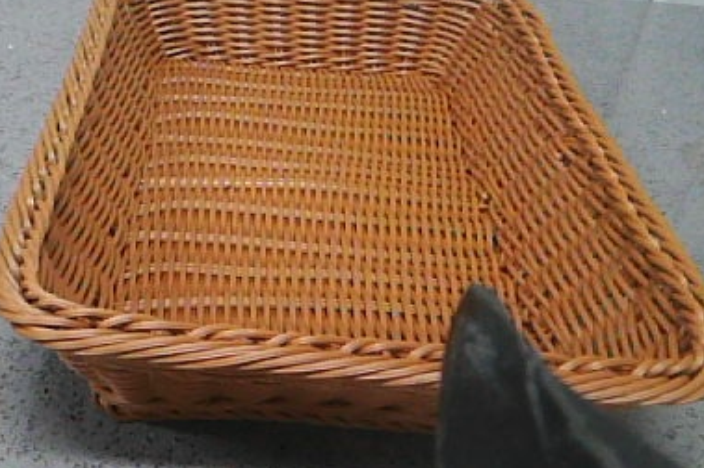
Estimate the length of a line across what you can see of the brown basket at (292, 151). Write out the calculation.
Actual span ≈ 24.1 cm
Opposite edges: (23, 179), (652, 205)
Apparent span = √((652 − 23)² + (205 − 179)²) = 630 px
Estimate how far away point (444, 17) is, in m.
0.55
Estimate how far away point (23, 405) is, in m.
0.33
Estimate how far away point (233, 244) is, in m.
0.41
